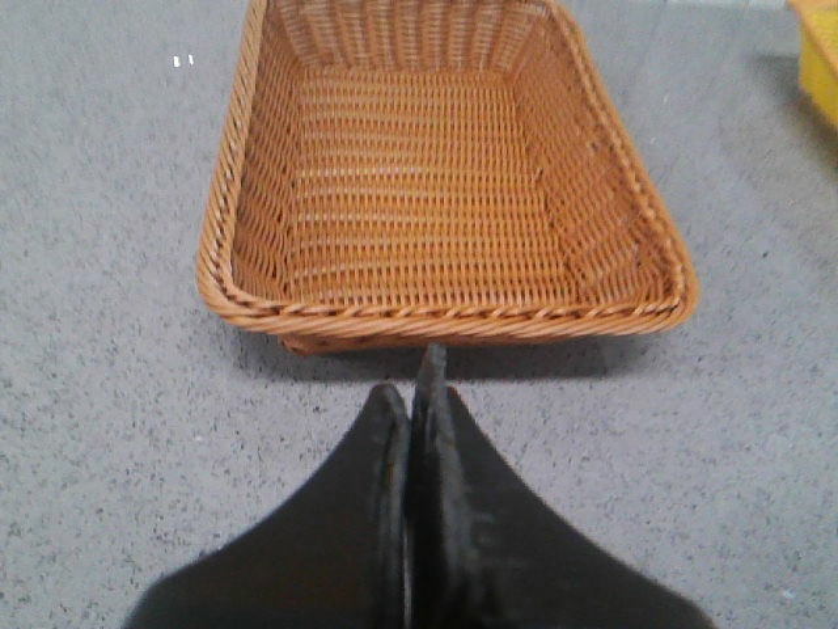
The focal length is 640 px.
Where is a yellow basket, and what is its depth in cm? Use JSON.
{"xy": [813, 33], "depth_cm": 52.2}
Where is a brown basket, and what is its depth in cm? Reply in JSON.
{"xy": [432, 177], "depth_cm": 43.4}
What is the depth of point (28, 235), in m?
0.38
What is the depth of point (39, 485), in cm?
28.8
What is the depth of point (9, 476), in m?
0.29
